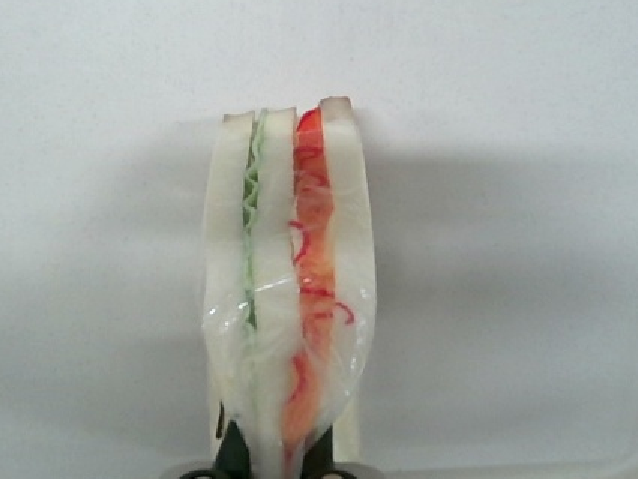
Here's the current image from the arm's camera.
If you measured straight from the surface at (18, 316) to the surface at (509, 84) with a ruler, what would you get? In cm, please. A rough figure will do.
23 cm
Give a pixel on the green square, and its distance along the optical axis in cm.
I can't see the green square here.
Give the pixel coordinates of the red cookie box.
I can't spot any red cookie box.
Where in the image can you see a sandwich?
(290, 289)
